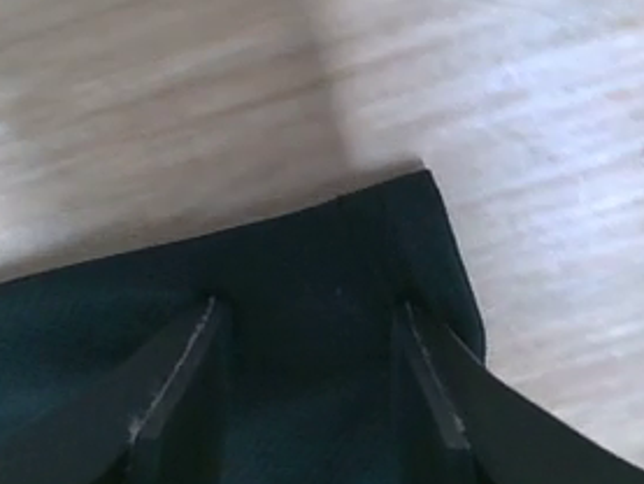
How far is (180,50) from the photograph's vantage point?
13.8 cm

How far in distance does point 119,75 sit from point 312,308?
4.9cm

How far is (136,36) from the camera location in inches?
5.38

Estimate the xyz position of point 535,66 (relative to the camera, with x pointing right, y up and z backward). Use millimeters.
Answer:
(33, 27, -141)

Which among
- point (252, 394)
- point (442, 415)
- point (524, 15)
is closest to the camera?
point (442, 415)

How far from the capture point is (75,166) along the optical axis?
144mm

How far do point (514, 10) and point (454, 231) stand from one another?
37mm

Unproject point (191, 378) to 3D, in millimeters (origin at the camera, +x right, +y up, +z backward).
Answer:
(-16, -17, -114)

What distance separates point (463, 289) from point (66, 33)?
0.248 ft

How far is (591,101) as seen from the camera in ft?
0.471

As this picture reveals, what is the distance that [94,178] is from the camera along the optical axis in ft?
0.475

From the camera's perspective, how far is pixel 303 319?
0.153 meters

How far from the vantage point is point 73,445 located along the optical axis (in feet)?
0.283

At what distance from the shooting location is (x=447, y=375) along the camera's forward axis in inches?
4.31

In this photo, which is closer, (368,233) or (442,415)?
(442,415)

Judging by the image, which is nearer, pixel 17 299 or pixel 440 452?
pixel 440 452

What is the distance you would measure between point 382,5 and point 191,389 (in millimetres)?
64

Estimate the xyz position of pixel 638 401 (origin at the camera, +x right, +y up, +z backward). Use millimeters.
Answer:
(57, -29, -165)

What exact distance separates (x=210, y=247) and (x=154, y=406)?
5.2 cm

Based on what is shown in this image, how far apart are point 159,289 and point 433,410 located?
0.204 ft

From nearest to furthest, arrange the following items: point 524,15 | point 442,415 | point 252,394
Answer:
point 442,415 < point 524,15 < point 252,394

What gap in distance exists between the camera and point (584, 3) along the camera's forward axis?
0.138 metres

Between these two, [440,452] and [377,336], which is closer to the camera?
[440,452]
